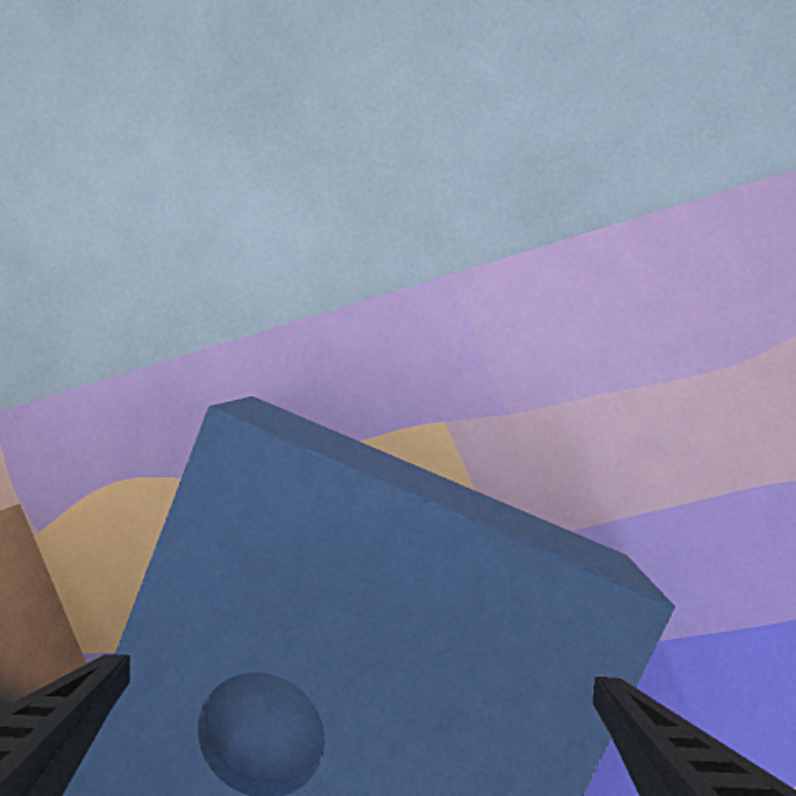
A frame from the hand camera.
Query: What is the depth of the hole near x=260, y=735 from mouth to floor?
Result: ~0.006 meters
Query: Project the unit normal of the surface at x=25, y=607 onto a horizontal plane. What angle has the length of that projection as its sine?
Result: ~90 deg
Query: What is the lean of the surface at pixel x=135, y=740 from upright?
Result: ~90 deg
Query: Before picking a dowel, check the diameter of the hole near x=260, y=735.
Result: ~0.030 meters
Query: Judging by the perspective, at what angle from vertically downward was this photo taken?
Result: ~5 deg
